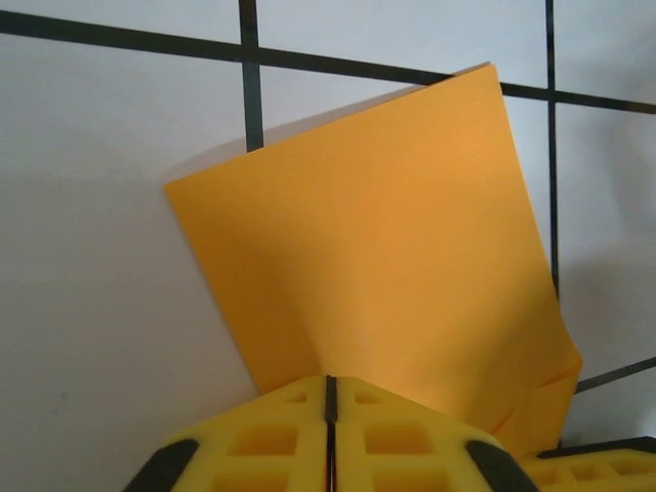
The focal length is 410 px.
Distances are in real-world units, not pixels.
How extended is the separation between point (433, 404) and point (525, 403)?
0.04 metres

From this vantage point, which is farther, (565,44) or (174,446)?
(565,44)

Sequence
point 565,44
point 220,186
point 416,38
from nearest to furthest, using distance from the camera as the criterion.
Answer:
1. point 220,186
2. point 416,38
3. point 565,44

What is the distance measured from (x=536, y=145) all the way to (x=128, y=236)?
12.1 centimetres

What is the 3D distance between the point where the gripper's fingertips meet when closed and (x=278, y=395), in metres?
0.02

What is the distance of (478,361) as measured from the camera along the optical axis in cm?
12.1

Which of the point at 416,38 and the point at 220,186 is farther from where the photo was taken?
the point at 416,38

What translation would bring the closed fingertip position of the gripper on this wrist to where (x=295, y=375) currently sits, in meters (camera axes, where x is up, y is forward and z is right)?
(0.004, 0.002, -0.009)

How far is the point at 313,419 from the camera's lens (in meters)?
0.07

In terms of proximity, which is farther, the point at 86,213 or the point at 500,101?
the point at 500,101

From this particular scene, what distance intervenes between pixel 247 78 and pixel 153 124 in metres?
0.02

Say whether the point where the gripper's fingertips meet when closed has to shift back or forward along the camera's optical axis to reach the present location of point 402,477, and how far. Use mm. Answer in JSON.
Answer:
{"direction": "back", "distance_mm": 35}

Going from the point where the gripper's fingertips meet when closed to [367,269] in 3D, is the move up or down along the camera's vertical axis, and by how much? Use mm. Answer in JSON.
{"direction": "up", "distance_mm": 29}

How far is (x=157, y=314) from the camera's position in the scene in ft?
0.27

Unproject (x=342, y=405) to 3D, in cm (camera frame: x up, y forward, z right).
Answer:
(-2.9, 7.6, 0.3)

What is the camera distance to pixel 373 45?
0.10 meters

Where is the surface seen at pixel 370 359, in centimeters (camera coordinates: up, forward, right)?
(-2.9, 10.5, 1.1)

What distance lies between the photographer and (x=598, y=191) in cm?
14.3

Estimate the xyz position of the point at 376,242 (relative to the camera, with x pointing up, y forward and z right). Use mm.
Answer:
(2, 104, 13)

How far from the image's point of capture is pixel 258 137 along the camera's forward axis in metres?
0.09

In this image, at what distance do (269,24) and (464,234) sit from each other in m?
0.07

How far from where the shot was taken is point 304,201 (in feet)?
0.31

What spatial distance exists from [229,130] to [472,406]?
0.10 metres

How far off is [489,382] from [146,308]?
0.10 meters

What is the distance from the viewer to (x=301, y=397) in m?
0.08

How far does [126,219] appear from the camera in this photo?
3.14 inches

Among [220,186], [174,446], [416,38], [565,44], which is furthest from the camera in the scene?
[565,44]
